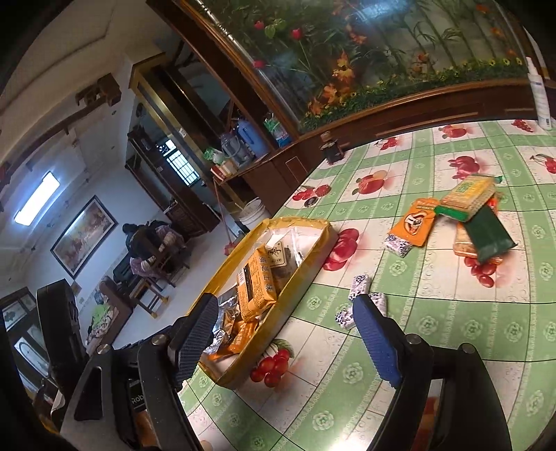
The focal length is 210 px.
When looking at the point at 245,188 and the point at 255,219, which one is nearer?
the point at 255,219

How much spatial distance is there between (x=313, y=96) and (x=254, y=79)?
1.456ft

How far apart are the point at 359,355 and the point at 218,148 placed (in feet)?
7.59

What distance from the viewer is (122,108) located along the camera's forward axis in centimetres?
216.8

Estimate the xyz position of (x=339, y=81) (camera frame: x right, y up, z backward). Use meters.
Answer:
(0.331, 0.940, -0.989)

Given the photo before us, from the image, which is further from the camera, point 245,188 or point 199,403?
point 245,188

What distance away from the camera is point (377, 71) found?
848mm

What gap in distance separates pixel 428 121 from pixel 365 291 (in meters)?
1.16

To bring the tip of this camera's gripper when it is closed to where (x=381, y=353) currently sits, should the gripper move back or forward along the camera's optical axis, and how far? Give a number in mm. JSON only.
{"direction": "back", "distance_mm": 56}

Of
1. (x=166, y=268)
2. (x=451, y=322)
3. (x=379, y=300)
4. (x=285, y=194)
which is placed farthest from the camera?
(x=166, y=268)

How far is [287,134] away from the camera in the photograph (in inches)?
57.25

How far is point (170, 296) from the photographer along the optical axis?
279.4 cm

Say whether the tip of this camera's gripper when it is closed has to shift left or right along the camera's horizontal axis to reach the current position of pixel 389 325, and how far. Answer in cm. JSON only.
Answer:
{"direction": "right", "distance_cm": 4.6}

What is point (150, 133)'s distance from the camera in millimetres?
3355

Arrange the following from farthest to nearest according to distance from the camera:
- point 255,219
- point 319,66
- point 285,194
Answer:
point 255,219 → point 285,194 → point 319,66

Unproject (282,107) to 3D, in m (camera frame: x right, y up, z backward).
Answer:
(-0.010, 0.955, -1.337)

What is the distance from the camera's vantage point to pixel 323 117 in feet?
4.07

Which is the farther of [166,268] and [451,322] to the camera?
[166,268]

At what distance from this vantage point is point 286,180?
1612 millimetres

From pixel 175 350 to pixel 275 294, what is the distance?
0.667ft

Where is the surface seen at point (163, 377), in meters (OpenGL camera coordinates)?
(-0.040, -0.047, -0.052)

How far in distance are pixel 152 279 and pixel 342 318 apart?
11.976 feet

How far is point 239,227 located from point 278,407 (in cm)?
265.4

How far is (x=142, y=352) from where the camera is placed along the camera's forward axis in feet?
0.20

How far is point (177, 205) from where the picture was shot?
3942 mm

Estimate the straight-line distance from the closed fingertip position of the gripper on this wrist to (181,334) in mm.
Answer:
69

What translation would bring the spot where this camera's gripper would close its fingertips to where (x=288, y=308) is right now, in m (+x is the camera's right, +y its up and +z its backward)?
(0.005, -0.058, -0.151)
